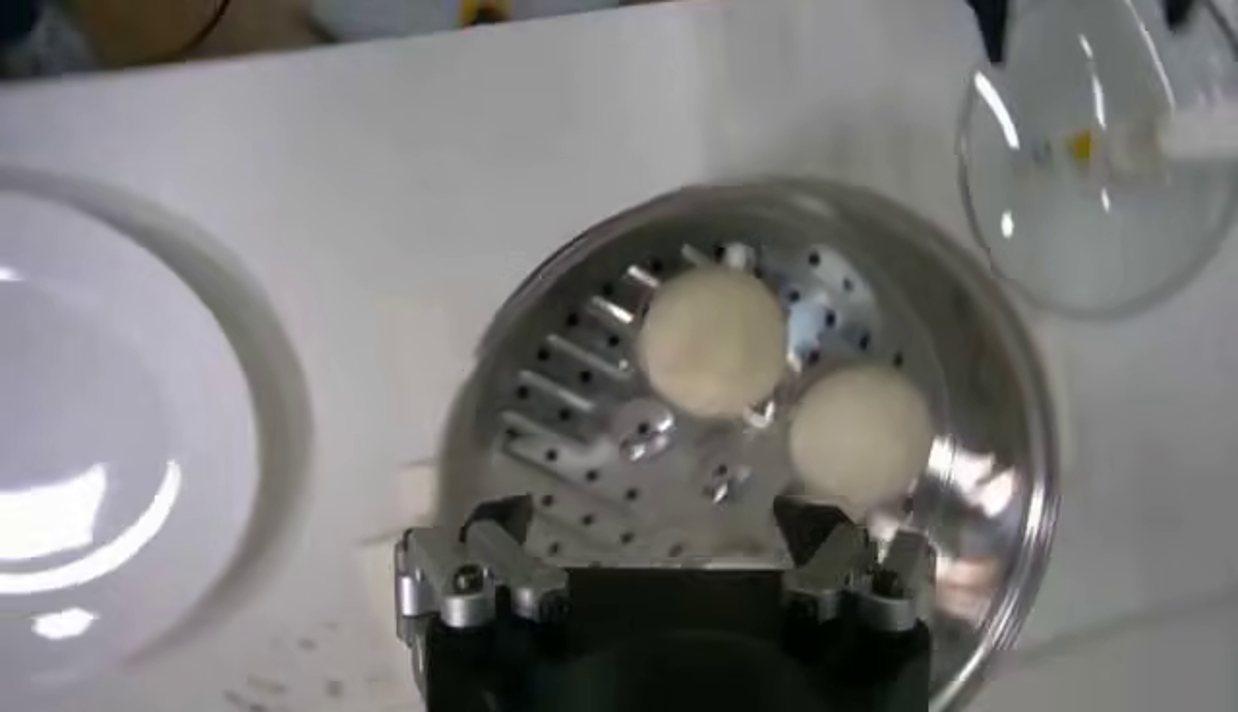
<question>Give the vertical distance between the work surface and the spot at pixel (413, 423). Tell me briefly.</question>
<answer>Measured up from the work surface, the spot at pixel (413, 423) is at 0.0 centimetres.</answer>
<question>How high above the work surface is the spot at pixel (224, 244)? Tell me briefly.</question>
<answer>The spot at pixel (224, 244) is 0.0 centimetres above the work surface.</answer>
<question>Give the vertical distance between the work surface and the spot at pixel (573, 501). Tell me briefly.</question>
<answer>Measured up from the work surface, the spot at pixel (573, 501) is at 14.8 centimetres.</answer>
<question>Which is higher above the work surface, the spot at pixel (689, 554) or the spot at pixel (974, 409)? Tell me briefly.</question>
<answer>The one that's higher is the spot at pixel (974, 409).</answer>
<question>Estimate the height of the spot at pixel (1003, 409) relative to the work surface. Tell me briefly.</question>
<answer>Measured up from the work surface, the spot at pixel (1003, 409) is at 19.9 centimetres.</answer>
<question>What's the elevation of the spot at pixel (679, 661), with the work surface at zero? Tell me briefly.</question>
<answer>Relative to the work surface, the height of the spot at pixel (679, 661) is 38.4 centimetres.</answer>
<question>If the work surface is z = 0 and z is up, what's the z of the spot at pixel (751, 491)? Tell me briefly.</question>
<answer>The spot at pixel (751, 491) is 15.2 centimetres above the work surface.</answer>
